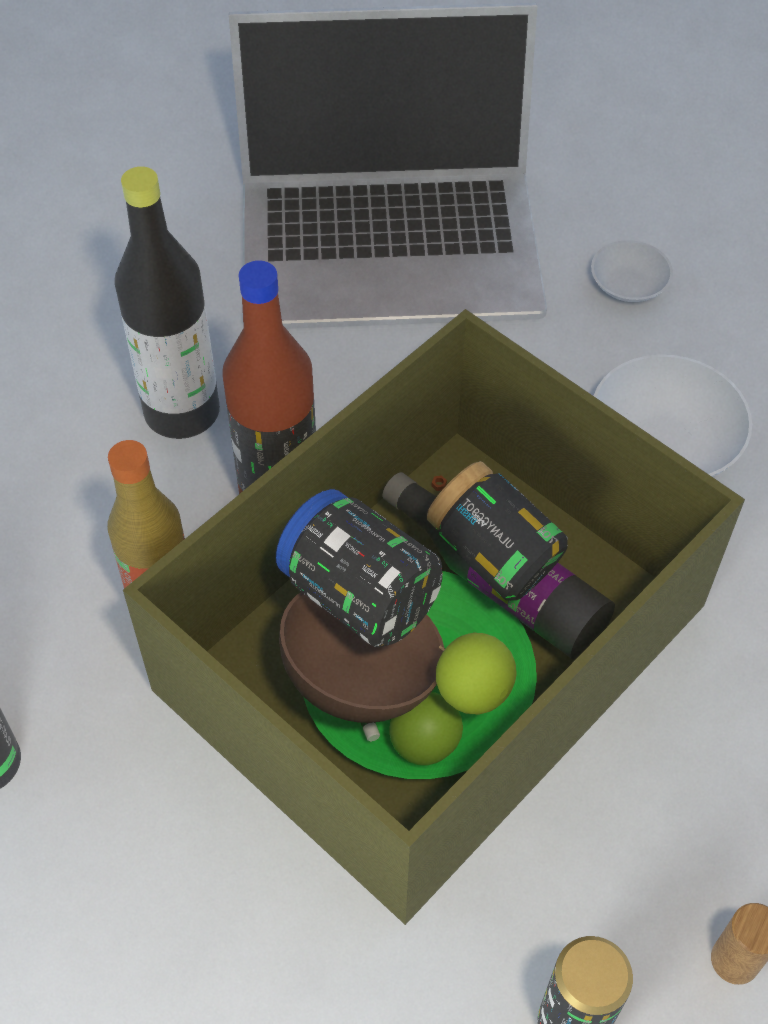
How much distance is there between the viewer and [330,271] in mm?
1482

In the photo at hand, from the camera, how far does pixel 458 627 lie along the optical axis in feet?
4.08

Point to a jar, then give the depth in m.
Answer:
[497,531], 1.123 m

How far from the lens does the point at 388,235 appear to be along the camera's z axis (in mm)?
1513

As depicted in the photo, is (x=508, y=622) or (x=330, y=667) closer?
(x=330, y=667)

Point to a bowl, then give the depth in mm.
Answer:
(356, 665), 1161 mm

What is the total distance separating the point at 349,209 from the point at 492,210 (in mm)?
157

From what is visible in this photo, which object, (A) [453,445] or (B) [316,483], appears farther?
(A) [453,445]

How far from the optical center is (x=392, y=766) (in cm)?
115.3

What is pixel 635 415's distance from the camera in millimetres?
1384

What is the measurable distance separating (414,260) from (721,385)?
1.162 feet

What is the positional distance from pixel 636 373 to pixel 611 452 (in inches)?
7.96

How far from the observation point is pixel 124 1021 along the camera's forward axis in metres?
1.06

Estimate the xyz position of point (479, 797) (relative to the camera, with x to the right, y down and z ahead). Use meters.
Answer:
(0.071, 0.211, 1.035)

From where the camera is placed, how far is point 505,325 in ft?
4.78

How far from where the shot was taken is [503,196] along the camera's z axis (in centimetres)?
154.6

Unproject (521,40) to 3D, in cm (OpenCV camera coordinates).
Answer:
(14.4, -49.3, 146.0)

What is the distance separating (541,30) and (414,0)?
0.17 meters
